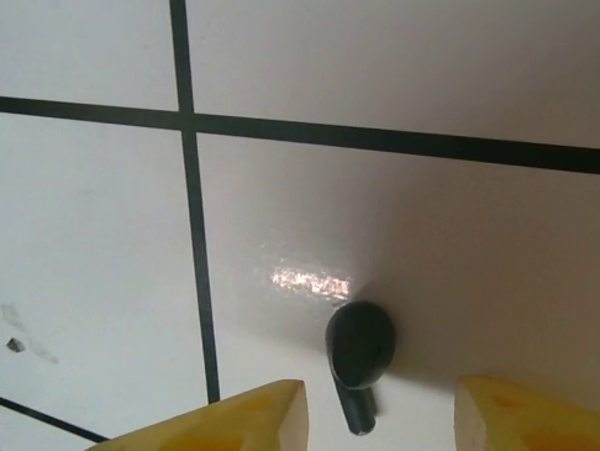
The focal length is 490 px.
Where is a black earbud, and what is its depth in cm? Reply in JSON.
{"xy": [361, 347], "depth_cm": 9.3}
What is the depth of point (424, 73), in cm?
8.1
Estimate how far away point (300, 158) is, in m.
0.094
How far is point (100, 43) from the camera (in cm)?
10.2
